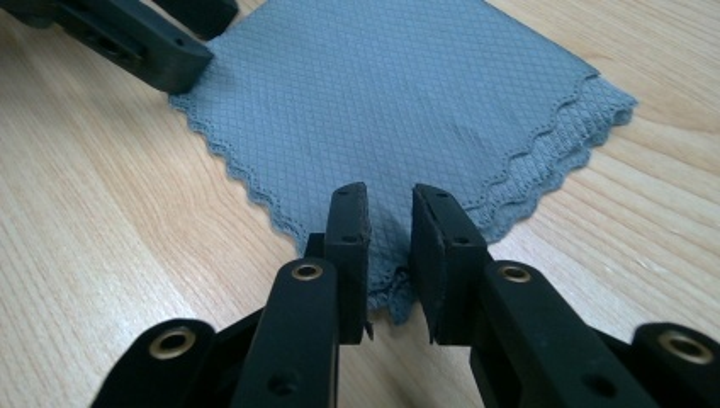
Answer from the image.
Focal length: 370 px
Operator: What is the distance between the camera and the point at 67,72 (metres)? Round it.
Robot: Approx. 0.15m
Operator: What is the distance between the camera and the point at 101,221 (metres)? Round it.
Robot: Approx. 0.12m
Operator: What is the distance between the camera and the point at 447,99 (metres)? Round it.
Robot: Approx. 0.14m
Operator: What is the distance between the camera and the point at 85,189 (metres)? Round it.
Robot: Approx. 0.13m
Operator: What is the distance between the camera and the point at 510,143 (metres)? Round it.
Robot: Approx. 0.13m
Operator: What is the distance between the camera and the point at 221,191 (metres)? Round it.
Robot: Approx. 0.13m
